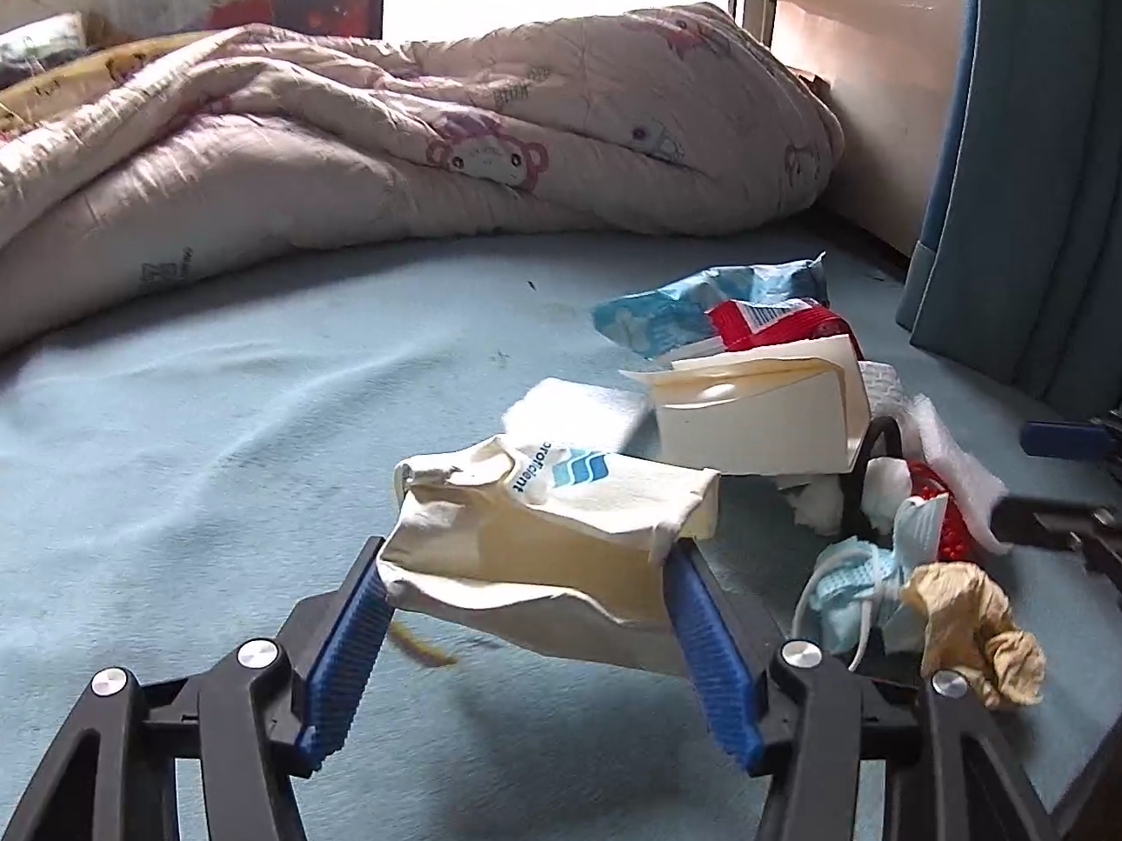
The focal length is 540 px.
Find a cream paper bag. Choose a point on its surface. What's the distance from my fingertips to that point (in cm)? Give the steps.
Where the fingertips would meet: pixel (532, 562), depth: about 13.1 cm
Cream paper bag: pixel (542, 547), depth: about 10.3 cm
Ahead = object depth - fingertip depth = 10.3 - 13.1 = -2.8 cm
Right of the fingertips: about 0.2 cm
Down from the fingertips: about -1.0 cm
Distance = sqrt(ahead^2 + right^2 + down^2) = sqrt((-2.8)^2 + 0.2^2 + (-1.0)^2) = 3.0 cm
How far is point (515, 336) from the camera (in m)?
0.31
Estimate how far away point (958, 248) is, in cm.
29.6
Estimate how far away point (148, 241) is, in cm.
31.3
